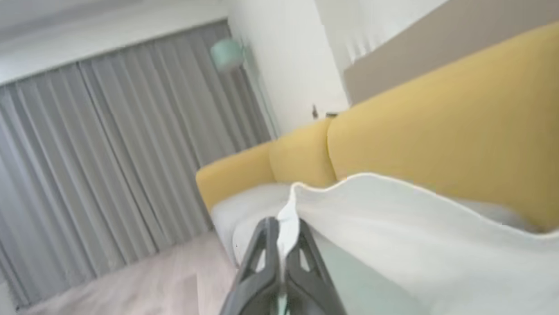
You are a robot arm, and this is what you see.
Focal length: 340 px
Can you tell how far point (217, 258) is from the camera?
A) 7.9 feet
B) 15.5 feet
A
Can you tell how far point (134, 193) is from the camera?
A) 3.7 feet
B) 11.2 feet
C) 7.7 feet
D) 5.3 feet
B
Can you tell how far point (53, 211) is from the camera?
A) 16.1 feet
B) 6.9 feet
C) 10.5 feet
C
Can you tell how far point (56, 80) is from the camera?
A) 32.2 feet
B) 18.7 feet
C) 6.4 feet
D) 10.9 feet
D
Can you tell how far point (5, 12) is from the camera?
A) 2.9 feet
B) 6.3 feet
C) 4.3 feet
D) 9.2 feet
D
